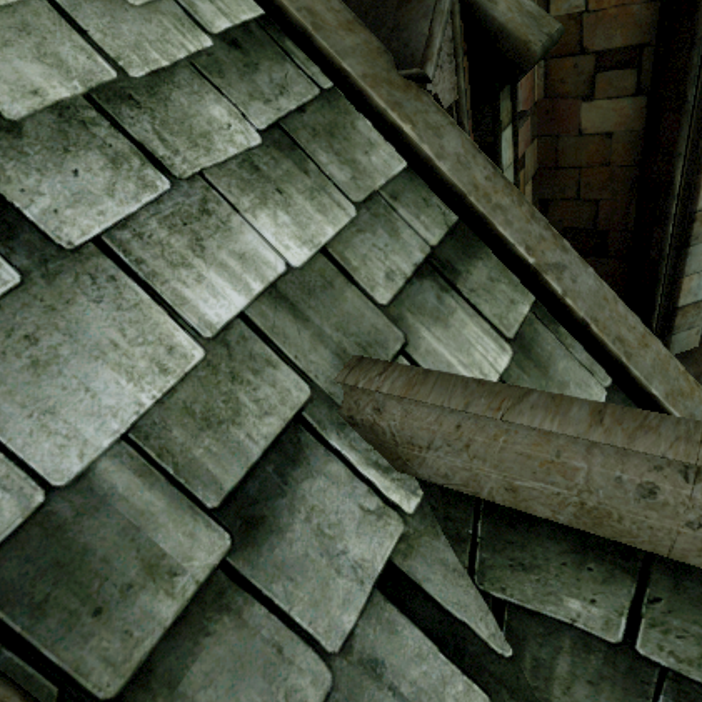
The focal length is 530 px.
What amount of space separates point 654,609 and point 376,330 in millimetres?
1839

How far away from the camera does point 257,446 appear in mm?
2412

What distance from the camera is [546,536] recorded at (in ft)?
8.01

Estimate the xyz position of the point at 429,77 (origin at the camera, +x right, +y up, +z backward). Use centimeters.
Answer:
(53, 189, -388)

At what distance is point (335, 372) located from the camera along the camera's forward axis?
9.14ft

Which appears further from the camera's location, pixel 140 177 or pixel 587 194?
pixel 587 194

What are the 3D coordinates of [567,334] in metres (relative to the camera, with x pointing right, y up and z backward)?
(1.56, 0.10, -3.95)

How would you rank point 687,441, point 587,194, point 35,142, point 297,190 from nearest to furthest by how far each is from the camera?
point 687,441 < point 35,142 < point 297,190 < point 587,194

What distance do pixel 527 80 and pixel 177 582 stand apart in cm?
696

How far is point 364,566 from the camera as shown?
2433 mm

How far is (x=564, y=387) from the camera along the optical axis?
370 centimetres

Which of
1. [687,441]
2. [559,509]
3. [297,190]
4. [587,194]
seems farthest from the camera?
[587,194]

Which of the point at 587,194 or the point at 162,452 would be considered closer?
the point at 162,452

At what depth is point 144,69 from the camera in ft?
9.62

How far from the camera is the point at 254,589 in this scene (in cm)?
215

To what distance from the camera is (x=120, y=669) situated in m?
1.81

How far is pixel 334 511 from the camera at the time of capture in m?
2.47

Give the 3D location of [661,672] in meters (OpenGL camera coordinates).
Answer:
(1.33, -1.39, -2.27)

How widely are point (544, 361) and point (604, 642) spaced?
182cm

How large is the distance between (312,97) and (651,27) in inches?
191

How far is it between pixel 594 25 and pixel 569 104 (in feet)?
2.81

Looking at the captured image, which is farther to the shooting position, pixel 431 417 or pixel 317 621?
pixel 431 417

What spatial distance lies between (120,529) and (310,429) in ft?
3.17
